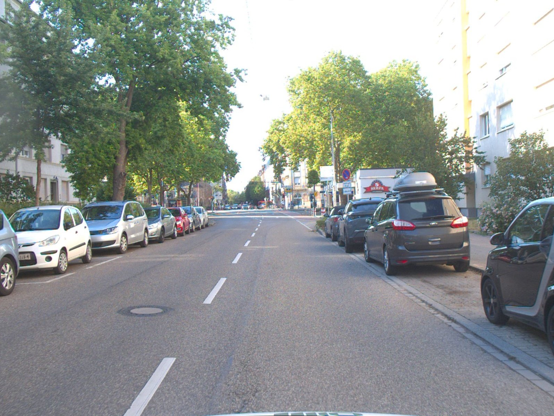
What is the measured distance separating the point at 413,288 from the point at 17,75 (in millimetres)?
17602

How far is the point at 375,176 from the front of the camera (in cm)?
5563

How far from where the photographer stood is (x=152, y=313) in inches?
311

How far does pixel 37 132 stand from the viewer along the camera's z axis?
82.9 feet

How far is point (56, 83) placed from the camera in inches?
877

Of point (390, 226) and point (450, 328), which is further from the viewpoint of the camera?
point (390, 226)

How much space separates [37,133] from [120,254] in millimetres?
7336

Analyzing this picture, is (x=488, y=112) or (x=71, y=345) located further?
(x=488, y=112)

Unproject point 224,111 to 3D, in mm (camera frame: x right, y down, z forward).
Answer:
(-3152, -5568, 33892)

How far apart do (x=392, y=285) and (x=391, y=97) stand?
60948 mm

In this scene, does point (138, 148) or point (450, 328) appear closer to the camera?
point (450, 328)

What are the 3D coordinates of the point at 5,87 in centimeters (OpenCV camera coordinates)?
(-986, -415, 2046)

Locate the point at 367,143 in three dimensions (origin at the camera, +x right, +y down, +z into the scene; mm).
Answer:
(10152, -6869, 62276)

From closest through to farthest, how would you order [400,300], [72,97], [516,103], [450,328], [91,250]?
[450,328] → [400,300] → [91,250] → [72,97] → [516,103]

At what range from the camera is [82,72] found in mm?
22060

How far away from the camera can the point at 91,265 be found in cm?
1490

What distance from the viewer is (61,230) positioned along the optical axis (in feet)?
43.3

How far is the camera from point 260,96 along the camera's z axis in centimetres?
4054

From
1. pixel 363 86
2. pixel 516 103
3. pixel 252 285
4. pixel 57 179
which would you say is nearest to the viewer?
pixel 252 285

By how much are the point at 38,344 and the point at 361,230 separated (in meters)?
12.2

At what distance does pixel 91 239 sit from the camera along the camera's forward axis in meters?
15.5

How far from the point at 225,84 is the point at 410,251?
2371 centimetres

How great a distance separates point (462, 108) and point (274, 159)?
4431cm
